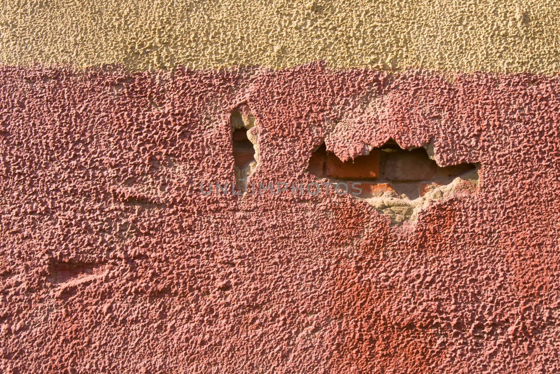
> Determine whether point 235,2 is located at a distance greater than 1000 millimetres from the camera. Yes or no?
yes
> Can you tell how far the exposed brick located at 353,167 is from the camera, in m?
approx. 1.502 metres
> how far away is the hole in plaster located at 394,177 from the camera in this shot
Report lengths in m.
approx. 1.510 metres
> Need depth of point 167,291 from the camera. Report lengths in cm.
approx. 143.9 centimetres
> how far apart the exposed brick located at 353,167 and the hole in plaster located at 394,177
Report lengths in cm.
approx. 9.4 centimetres
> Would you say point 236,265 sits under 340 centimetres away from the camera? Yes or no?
yes
